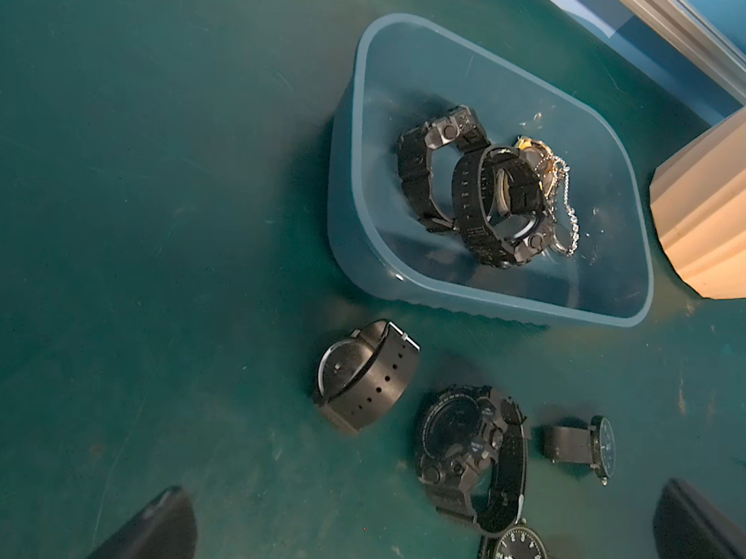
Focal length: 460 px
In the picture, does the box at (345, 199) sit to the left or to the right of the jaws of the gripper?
left

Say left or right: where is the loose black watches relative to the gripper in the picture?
right

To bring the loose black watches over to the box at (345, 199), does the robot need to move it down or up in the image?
up

